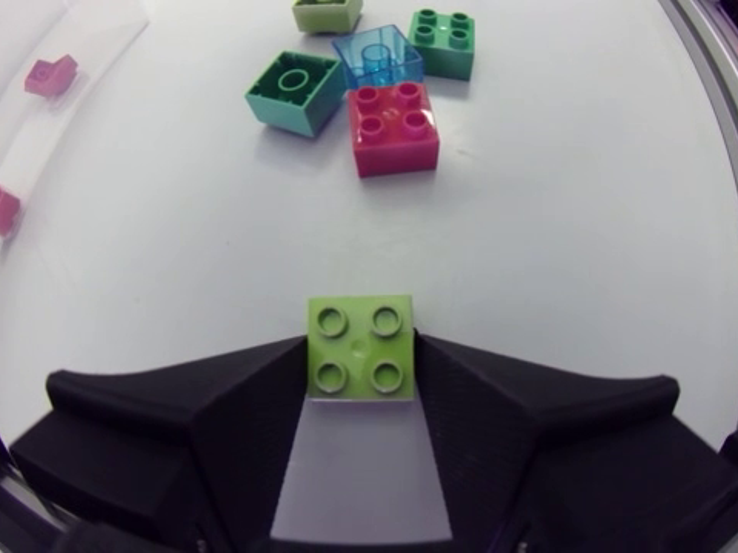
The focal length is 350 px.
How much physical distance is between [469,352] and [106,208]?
0.188 m

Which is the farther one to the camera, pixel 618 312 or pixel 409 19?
pixel 409 19

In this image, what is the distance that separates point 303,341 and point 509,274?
0.249 feet

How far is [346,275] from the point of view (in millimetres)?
126

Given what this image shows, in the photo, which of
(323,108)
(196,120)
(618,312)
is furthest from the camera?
(196,120)

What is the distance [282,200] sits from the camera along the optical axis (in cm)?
13.7

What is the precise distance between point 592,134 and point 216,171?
18.0cm

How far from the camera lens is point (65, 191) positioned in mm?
158

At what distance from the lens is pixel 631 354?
0.107 metres

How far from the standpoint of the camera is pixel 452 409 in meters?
0.075

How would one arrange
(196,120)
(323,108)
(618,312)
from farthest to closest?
(196,120) > (323,108) > (618,312)

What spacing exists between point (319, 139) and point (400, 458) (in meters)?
0.132

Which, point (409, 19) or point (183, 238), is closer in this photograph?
point (183, 238)

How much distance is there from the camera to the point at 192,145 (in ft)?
0.494

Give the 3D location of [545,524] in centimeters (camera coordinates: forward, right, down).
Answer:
(3.7, 2.6, 3.7)

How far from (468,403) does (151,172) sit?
6.91 inches

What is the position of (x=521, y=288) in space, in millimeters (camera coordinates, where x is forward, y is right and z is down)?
(119, 56, 5)

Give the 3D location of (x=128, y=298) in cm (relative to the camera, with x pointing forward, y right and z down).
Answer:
(13.3, -11.0, 1.2)

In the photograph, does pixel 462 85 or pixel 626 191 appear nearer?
pixel 626 191

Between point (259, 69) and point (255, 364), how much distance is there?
6.46 inches

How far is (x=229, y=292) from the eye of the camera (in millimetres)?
129

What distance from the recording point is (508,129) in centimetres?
13.6

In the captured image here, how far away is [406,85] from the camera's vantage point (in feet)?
0.399
